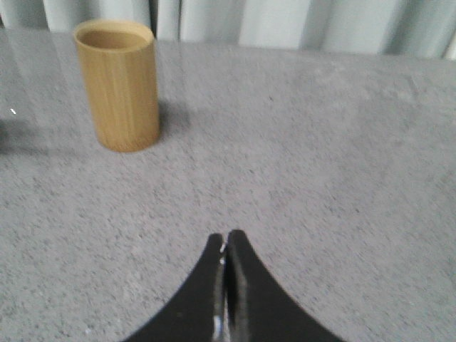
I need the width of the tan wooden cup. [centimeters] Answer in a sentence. I'd put it at 7.5 centimeters.
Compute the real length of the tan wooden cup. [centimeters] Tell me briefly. Roughly 14.4 centimeters.
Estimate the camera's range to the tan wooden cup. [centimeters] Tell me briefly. Estimated at 34.3 centimeters.
